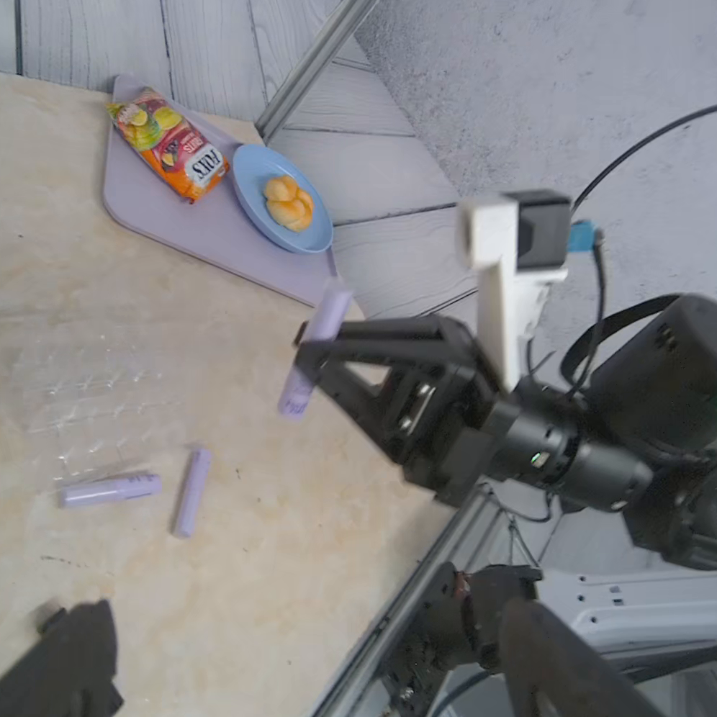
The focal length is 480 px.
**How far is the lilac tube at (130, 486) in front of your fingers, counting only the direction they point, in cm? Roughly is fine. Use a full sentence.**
In the pointing direction, the distance still to close between the jaws and the lilac tube at (130, 486) is 25 cm.

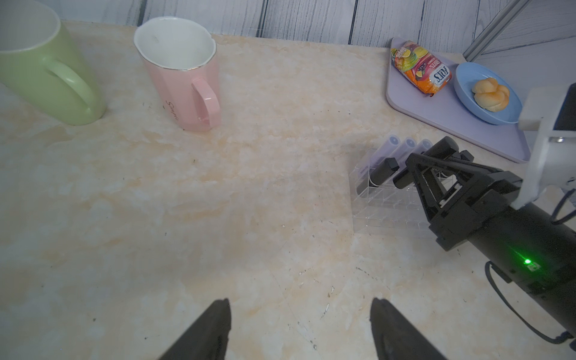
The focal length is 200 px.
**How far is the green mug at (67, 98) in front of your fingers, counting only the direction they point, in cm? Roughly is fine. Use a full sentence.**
In the pointing direction, the distance still to close between the jaws and the green mug at (67, 98) is 18 cm.

